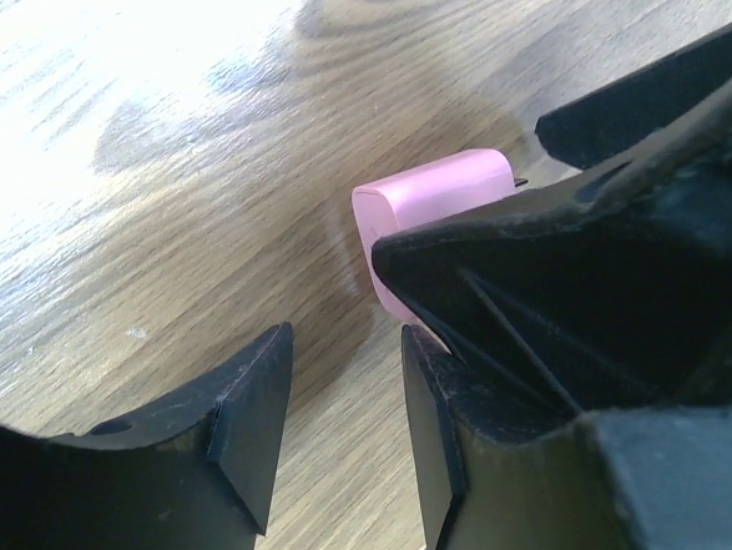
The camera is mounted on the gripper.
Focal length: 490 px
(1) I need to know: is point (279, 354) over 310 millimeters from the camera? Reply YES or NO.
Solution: NO
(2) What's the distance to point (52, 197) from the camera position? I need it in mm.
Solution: 117 millimeters from the camera.
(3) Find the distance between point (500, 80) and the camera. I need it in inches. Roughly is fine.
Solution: 7 inches, roughly.
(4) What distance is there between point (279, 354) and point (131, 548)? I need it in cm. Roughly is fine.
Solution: About 7 centimeters apart.
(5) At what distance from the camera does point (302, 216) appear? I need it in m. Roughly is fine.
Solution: The depth is 0.15 meters.
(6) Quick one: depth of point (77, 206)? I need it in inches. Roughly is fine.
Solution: The depth is 5 inches.
